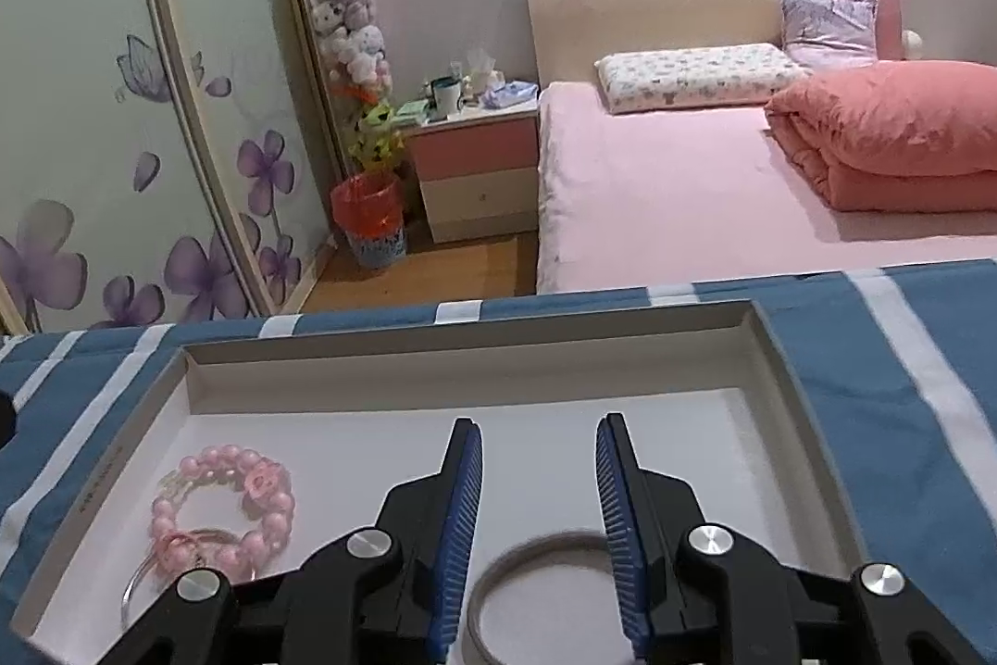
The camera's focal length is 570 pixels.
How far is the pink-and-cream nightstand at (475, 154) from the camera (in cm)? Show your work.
Real size ≈ 46.5 cm
Opposite edges: (469, 107), (486, 236)
Size in the image = √((486 − 469)² + (236 − 107)²) = 130 px
Depth = focal length × real size ÷ size in the image = 570 × 46.5 ÷ 130 = 203.9 cm
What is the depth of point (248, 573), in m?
0.19
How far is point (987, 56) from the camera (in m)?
1.86
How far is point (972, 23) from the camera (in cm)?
179.7
